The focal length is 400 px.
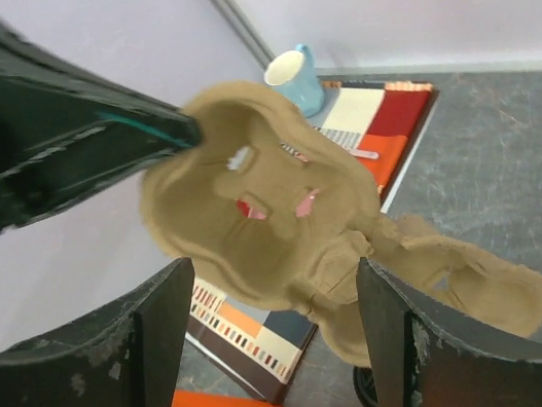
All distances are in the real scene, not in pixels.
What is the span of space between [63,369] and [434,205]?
575mm

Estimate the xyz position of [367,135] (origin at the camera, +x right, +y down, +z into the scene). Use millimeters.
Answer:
(168, -118, 695)

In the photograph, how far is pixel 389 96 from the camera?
709 mm

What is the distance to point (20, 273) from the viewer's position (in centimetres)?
66.1

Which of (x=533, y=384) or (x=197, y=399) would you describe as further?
(x=197, y=399)

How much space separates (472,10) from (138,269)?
0.740 meters

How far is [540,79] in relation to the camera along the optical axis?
1.870ft

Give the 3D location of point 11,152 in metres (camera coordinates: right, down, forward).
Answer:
(-0.105, -0.021, 0.164)

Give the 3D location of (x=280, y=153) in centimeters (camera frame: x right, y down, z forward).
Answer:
(0.5, -2.6, 20.9)

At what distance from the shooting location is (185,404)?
0.381m

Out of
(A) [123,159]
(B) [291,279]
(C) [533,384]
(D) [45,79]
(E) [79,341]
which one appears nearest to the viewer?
(C) [533,384]

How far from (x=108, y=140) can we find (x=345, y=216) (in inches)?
4.32

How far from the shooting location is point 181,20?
30.67 inches

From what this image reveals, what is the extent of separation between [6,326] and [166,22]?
1.968ft

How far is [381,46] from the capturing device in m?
0.744

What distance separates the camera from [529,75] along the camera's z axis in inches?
22.98

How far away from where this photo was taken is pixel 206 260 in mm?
202

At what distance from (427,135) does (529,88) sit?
152 mm

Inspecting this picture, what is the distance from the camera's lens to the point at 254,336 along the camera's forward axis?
2.068 feet

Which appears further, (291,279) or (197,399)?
(197,399)

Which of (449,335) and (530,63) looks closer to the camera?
(449,335)

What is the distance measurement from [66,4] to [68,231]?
369 millimetres

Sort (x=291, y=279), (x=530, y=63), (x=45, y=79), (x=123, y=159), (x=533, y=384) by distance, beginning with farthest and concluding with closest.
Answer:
(x=530, y=63), (x=291, y=279), (x=123, y=159), (x=45, y=79), (x=533, y=384)
